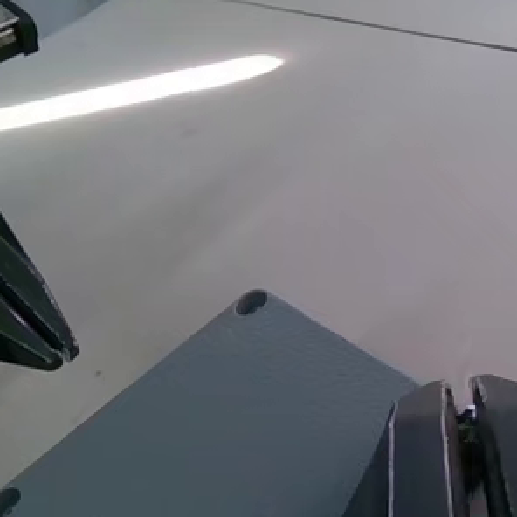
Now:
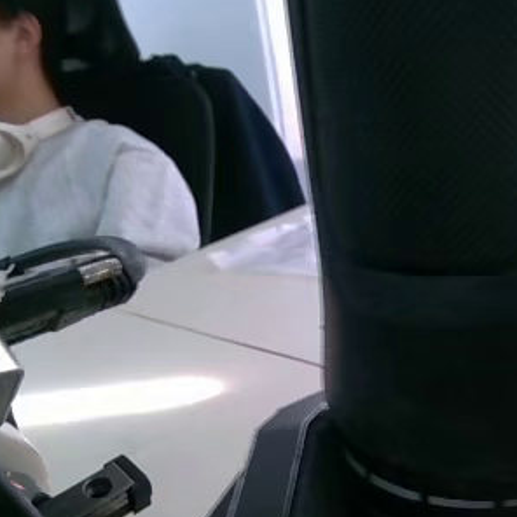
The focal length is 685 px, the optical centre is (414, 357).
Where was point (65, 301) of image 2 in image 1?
moved
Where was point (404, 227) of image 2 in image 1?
moved
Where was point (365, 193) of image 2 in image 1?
moved
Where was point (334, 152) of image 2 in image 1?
moved
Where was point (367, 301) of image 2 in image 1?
moved
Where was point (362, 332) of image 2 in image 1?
moved
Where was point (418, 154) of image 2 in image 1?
moved
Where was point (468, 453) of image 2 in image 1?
moved
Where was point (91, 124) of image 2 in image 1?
out of view
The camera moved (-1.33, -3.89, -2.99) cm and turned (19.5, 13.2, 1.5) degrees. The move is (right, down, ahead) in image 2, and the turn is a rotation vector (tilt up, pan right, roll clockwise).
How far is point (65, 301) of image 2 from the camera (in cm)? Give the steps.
Same point in image 1: it moved, so can't triangulate
Depth by eye: about 12.6 cm
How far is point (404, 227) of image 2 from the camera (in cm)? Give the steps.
Same point in image 1: it moved, so can't triangulate
Depth by eye: about 6.6 cm
